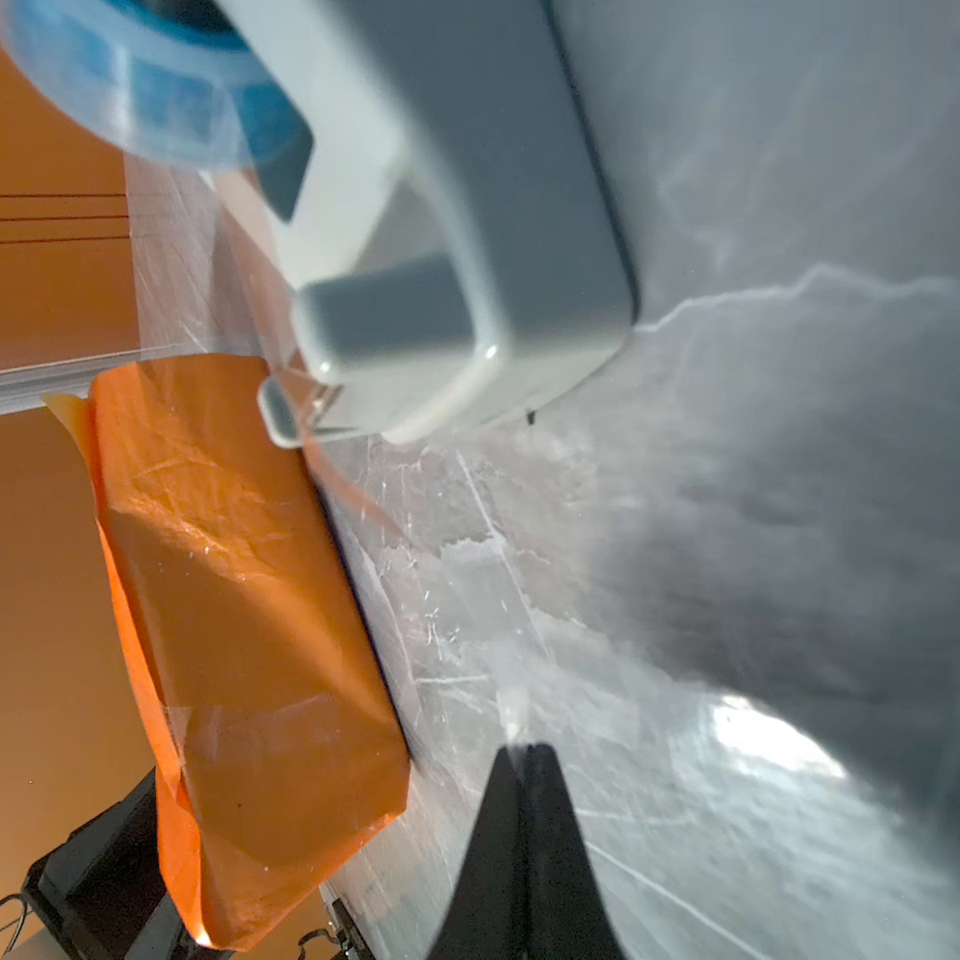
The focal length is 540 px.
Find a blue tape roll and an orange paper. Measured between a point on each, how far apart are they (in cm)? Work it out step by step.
Blue tape roll: pixel (169, 88), depth: about 7.1 cm
Orange paper: pixel (249, 658), depth: about 21.0 cm
Offset across the image: about 13.2 cm
Depth offset = 21.0 - 7.1 = 13.9 cm
Total distance = sqrt(offset across the image^2 + depth offset^2) = sqrt(13.2^2 + 13.9^2) = 19.2 cm
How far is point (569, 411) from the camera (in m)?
0.098
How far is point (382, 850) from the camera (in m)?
0.355
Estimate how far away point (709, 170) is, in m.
0.066
